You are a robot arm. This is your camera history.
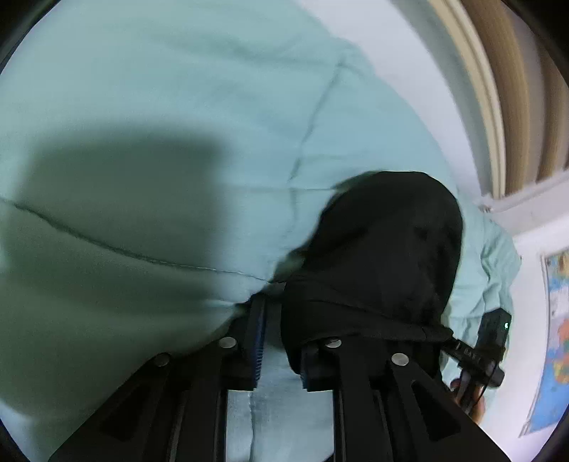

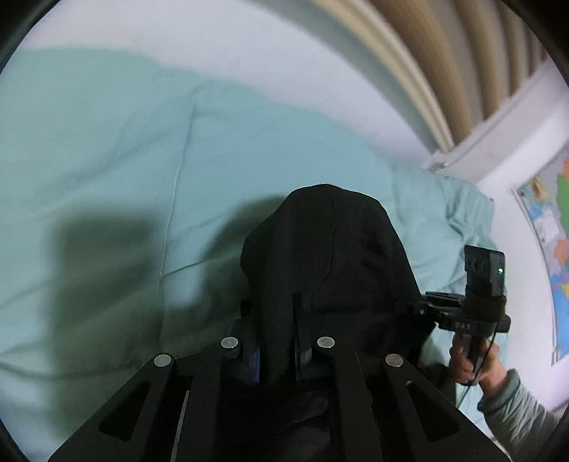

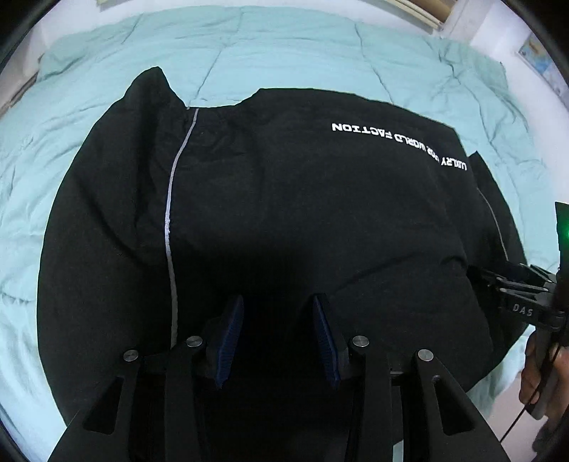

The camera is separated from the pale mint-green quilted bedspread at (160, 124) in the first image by 72 mm.
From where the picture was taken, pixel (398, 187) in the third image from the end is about 143 mm away.
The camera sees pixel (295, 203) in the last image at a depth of 150 mm.
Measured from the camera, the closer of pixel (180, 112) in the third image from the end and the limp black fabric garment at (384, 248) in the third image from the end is pixel (180, 112) in the third image from the end.
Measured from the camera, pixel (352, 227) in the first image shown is 126 mm away.
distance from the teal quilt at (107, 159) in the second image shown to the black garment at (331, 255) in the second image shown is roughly 178 mm
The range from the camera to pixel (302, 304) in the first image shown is 99 mm.
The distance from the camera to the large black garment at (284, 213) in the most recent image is 147 mm.
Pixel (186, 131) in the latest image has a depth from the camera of 180 mm.
